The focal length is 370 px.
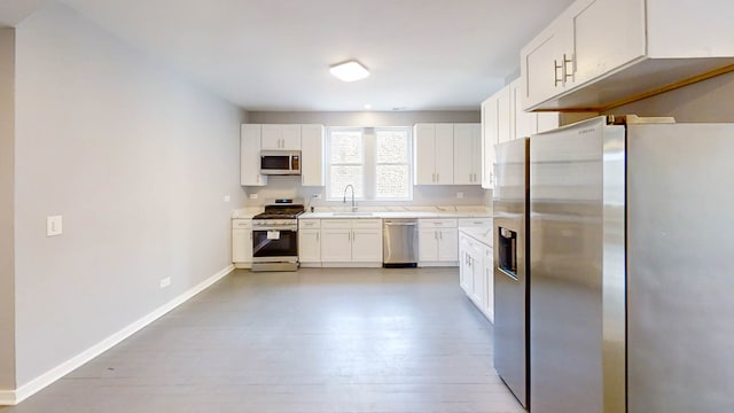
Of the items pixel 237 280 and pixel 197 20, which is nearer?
pixel 197 20

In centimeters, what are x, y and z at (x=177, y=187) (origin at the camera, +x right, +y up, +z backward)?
(-219, 22, -423)

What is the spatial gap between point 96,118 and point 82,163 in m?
0.41

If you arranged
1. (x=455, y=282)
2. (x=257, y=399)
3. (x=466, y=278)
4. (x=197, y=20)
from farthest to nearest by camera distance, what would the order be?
(x=455, y=282) → (x=466, y=278) → (x=197, y=20) → (x=257, y=399)

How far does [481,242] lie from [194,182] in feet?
11.6

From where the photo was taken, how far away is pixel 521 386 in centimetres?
221

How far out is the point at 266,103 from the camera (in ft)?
19.4

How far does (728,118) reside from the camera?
1.60m

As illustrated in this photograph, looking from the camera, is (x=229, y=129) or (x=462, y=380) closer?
(x=462, y=380)

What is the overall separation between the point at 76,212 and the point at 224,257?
2958mm

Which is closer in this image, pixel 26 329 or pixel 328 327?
pixel 26 329

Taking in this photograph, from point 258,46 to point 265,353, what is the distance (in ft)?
8.95

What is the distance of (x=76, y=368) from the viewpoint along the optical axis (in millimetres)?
2707

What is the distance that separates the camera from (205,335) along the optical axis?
334cm

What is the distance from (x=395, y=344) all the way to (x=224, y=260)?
351 centimetres

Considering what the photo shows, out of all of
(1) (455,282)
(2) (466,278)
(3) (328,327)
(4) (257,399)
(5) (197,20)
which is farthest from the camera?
(1) (455,282)

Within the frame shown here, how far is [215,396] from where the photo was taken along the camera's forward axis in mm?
2373

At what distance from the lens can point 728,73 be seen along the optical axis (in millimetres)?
1595

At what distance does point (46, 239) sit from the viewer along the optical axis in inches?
98.5

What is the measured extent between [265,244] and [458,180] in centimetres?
336

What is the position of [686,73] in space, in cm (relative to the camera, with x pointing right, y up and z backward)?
(145, 60, -166)

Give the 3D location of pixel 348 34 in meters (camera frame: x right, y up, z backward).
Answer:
(-0.16, 1.48, -3.15)

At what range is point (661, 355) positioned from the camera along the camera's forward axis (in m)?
1.43
